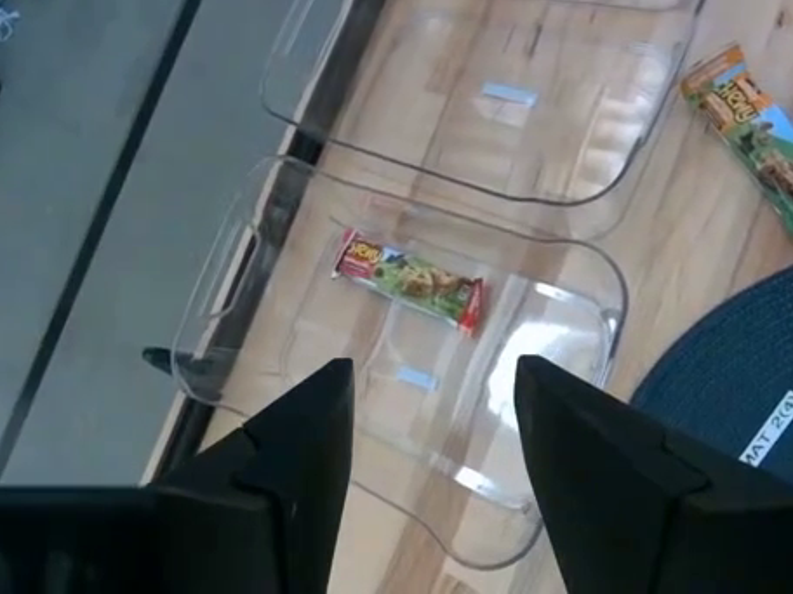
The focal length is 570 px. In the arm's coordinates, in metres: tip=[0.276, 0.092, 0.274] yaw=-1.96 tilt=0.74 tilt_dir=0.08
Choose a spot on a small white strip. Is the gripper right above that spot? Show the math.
Small white strip: pixel (778, 421)
Going straight down, the gripper lands at: (574, 435)
Gap right in the image ≈ 0.112 m
Gap up in the image ≈ 0.006 m
Image right, in the arm's axes = (cos(yaw), sin(yaw)) = (cos(-1.96), sin(-1.96)) = (-0.379, -0.925)
Image up, in the arm's axes = (-sin(yaw), cos(yaw)) = (0.925, -0.379)
Move = gap right × image right + gap up × image up = 0.112 × (-0.379, -0.925) + 0.006 × (0.925, -0.379) = (-0.037, -0.106) m
New position = tip + move = (0.276, 0.092) + (-0.037, -0.106) = (0.239, -0.014) m
Distance to move = √((-0.037)² + (-0.106)²) = 0.112 m
Lined up (within 0.02 m)? 0.112 ≥ 0.02, so no
